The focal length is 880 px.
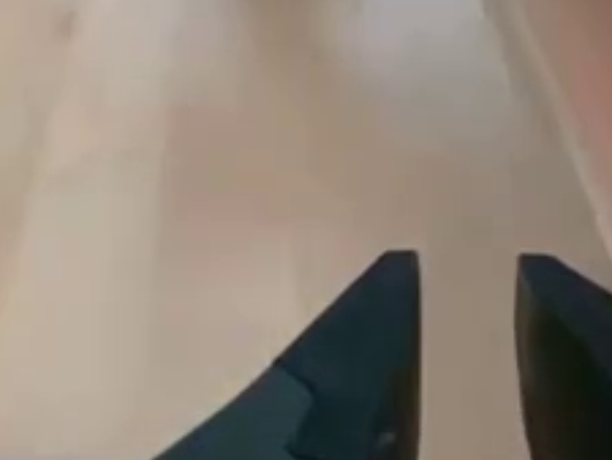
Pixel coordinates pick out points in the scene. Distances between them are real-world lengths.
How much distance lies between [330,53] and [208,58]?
0.057 meters

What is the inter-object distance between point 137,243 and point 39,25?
0.161 metres

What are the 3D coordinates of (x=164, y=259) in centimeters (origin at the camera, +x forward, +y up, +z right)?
(31.2, -1.0, -4.8)

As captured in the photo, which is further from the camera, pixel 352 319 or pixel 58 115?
pixel 58 115

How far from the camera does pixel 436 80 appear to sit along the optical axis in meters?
0.400

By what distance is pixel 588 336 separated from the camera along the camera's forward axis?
8.3 cm

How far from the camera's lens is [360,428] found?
2.62 inches

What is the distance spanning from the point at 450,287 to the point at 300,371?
0.233 m

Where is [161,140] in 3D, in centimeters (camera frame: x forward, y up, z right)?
(36.1, 3.7, -5.7)

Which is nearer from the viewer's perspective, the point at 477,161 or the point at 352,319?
the point at 352,319

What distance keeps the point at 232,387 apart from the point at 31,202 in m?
0.113

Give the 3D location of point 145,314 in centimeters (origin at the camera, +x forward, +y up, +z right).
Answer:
(29.4, -2.7, -5.1)

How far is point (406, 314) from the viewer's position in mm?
90

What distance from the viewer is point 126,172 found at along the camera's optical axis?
346 millimetres

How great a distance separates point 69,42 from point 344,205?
0.165 metres

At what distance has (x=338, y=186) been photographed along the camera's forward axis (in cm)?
34.2

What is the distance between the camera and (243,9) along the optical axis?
17.42 inches

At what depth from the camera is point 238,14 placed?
43.7 cm

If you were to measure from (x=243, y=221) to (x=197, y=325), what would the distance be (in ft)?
0.166

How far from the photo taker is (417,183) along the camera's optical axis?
0.345 m
